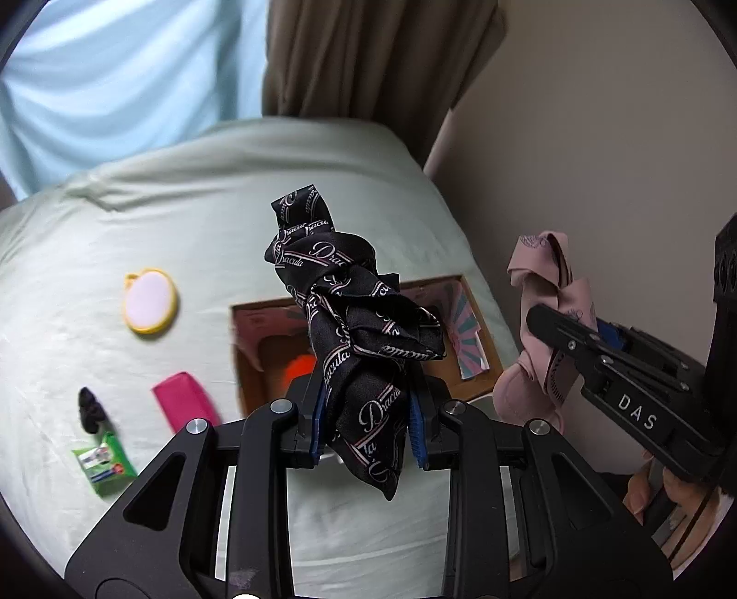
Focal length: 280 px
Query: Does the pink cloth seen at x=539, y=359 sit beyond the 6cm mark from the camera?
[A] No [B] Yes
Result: [B] Yes
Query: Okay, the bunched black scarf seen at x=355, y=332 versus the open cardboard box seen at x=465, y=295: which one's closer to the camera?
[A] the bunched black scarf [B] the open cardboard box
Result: [A] the bunched black scarf
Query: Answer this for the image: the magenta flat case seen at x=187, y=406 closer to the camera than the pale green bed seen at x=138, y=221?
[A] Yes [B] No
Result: [A] Yes
